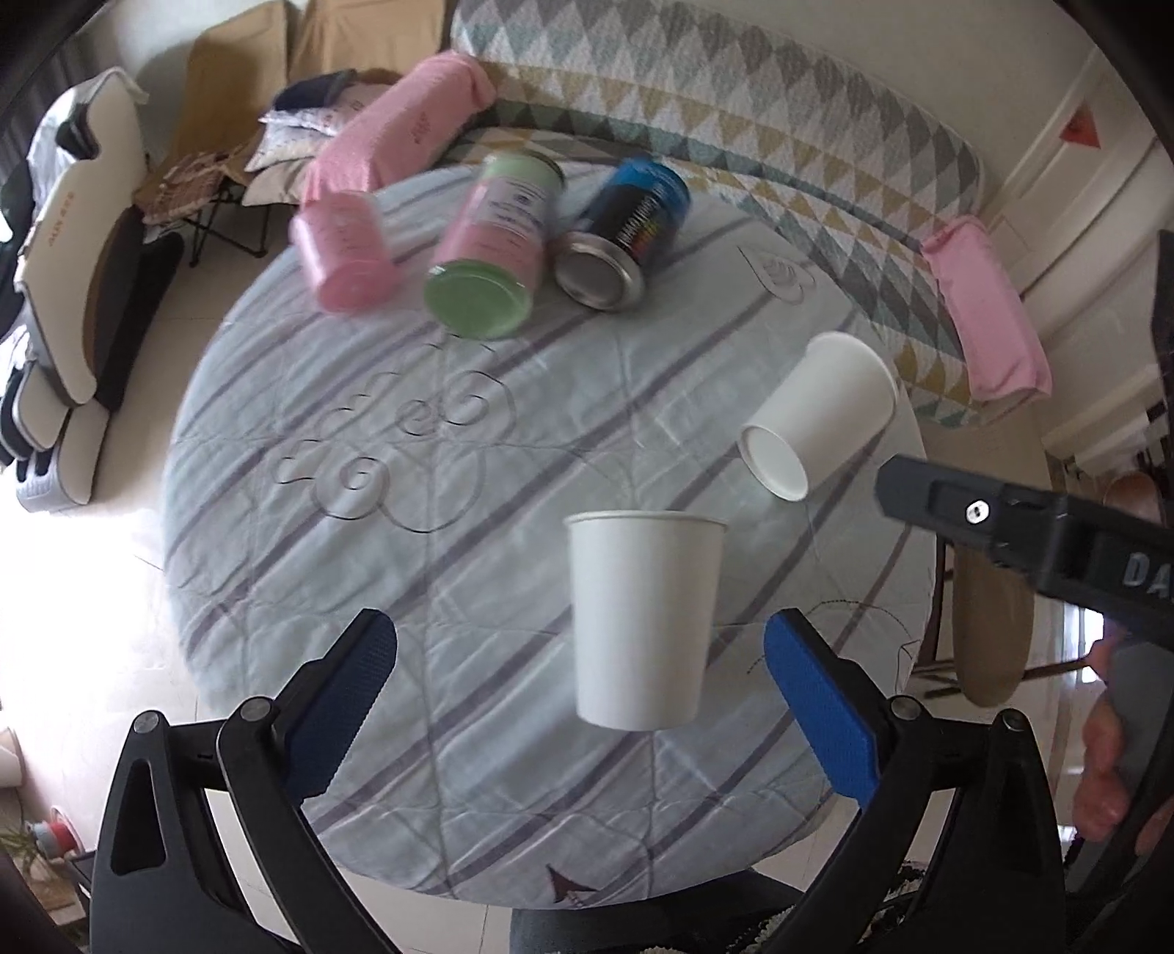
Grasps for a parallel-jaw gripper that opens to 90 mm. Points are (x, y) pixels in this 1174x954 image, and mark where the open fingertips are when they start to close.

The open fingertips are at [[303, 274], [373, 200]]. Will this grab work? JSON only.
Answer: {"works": false, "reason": "slips"}

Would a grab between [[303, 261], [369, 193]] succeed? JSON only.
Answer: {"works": false, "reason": "slips"}

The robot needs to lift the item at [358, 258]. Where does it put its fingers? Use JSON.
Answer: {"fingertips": [[288, 268], [397, 210]]}

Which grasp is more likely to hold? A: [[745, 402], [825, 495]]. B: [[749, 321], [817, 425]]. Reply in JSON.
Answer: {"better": "A", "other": "finger_hits_object"}

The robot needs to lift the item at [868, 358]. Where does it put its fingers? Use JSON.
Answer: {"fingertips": [[758, 387], [836, 488]]}

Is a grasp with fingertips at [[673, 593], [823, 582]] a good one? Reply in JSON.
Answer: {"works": false, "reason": "finger_hits_object"}

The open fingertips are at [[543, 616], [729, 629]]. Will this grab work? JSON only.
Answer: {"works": true}

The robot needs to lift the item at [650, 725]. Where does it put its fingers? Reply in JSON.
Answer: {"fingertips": [[547, 626], [727, 626]]}

